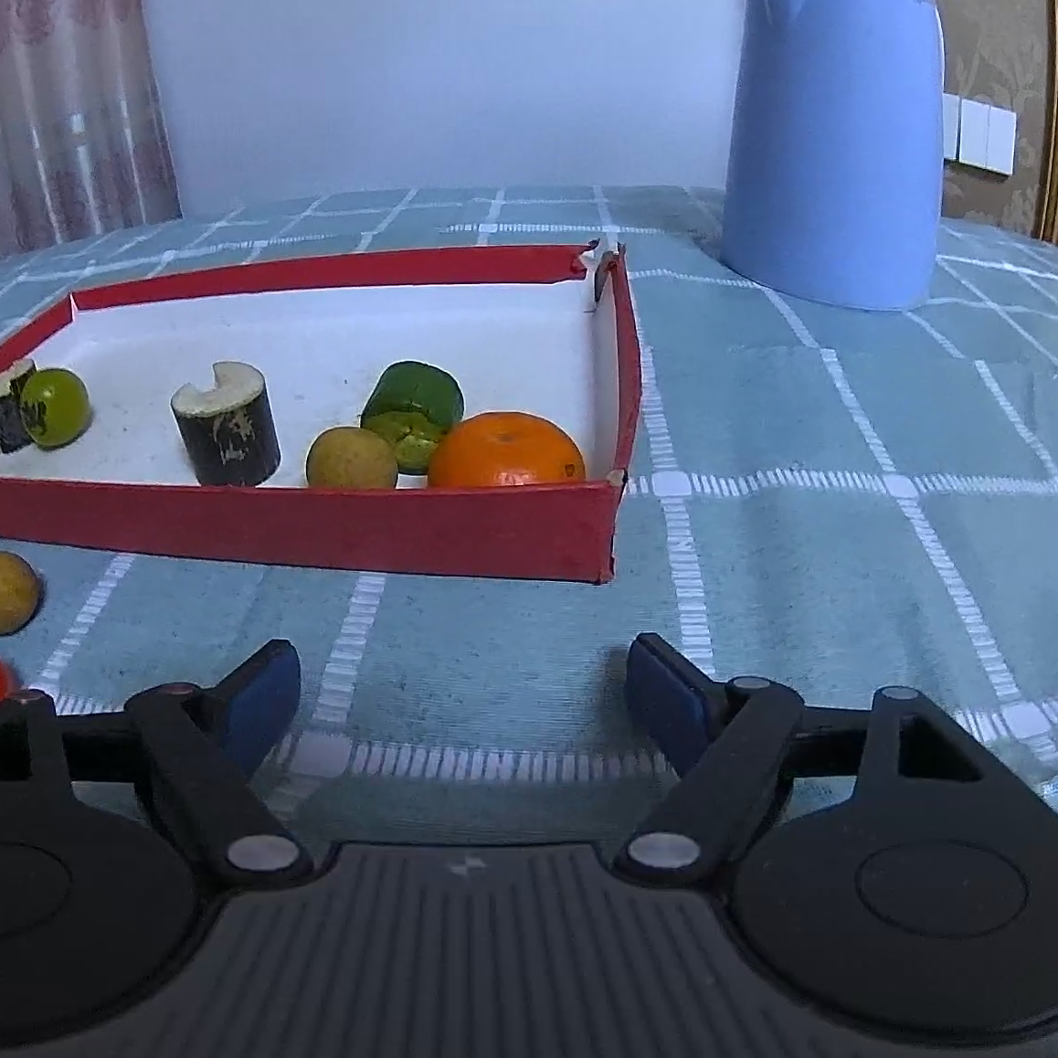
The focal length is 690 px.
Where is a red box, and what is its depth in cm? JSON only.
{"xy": [530, 326], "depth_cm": 31.9}
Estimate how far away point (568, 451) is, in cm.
18.8
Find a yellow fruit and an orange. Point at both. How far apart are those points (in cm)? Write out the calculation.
Yellow fruit: at (3, 587), depth ≈ 17.6 cm
Orange: at (495, 446), depth ≈ 18.8 cm
Gap across the image ≈ 15.7 cm
Depth gap = 18.8 - 17.6 = 1.2 cm
Total distance = sqrt(gap across the image^2 + depth gap^2) = sqrt(15.7^2 + 1.2^2) = 15.7 cm
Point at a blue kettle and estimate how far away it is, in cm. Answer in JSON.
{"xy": [835, 174], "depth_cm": 31.4}
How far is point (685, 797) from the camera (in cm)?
6.5
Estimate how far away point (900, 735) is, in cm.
7.2
